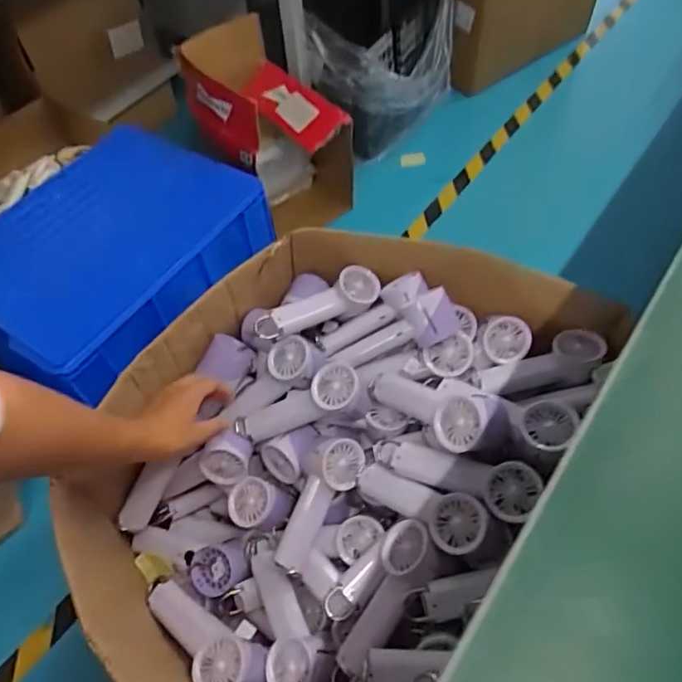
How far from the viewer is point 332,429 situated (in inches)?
30.10

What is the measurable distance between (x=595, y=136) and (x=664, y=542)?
1.118 m

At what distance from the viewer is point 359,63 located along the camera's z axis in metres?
1.207

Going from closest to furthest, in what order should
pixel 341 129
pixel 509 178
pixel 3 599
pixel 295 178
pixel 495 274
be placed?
pixel 495 274 < pixel 3 599 < pixel 341 129 < pixel 295 178 < pixel 509 178

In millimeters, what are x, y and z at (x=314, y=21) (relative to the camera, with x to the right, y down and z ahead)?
(-55, -675, 1174)

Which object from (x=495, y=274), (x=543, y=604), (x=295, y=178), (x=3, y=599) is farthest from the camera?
(x=295, y=178)

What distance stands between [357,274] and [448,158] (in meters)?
0.927

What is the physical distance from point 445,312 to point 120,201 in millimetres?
713

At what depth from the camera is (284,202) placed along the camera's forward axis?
143.5 cm

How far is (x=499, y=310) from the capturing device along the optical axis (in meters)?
0.760

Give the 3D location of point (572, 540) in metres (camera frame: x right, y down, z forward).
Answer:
(0.430, 0.372, 1.036)

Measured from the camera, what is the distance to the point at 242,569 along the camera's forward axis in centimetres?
70.6

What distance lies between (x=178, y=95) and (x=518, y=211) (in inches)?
43.24

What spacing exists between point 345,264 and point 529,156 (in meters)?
1.161

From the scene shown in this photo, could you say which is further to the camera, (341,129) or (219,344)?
(341,129)

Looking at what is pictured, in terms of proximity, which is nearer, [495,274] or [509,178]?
[495,274]

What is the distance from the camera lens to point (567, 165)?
166.1 centimetres

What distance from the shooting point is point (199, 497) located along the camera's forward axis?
0.794 meters

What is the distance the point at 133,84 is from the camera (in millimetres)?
1534

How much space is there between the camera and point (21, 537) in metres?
0.940

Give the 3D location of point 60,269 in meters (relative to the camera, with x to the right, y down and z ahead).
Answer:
(-0.498, -0.128, 0.979)

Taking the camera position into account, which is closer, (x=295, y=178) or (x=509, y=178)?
(x=295, y=178)

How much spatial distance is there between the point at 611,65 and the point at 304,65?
32.46 inches
